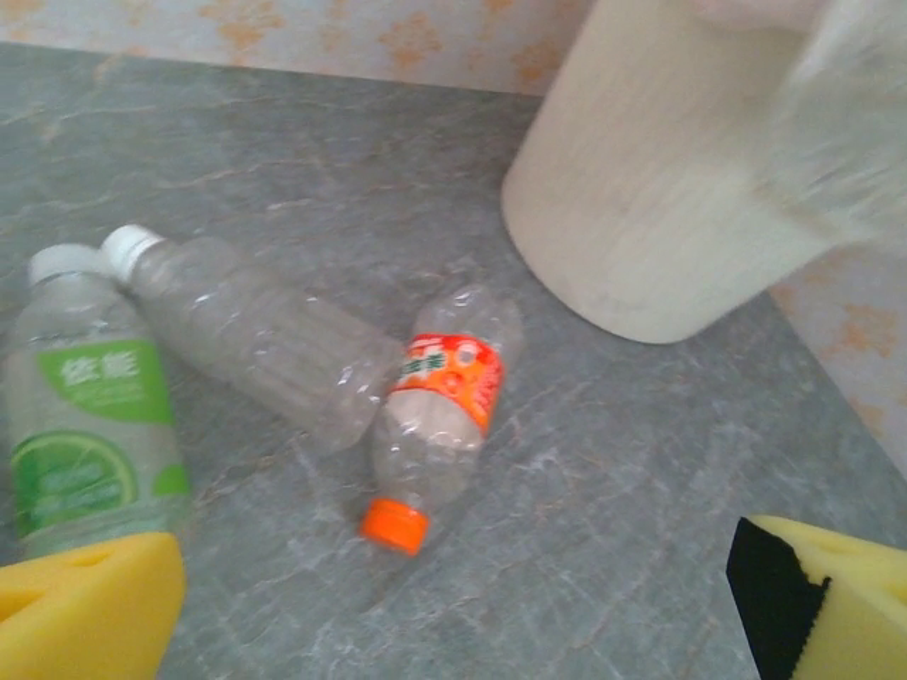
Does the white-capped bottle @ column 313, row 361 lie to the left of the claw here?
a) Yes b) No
a) Yes

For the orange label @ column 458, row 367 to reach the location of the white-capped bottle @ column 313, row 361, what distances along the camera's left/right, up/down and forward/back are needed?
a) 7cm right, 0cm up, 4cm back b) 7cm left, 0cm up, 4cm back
b) 7cm left, 0cm up, 4cm back

